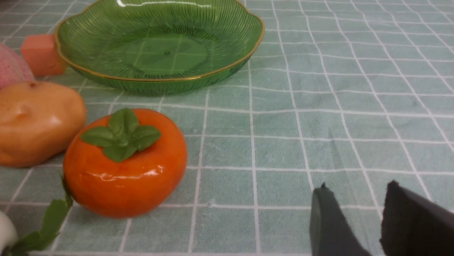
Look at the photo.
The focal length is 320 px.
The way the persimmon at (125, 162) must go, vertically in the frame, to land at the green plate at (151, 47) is up.
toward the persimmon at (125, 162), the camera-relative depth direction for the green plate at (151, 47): closer
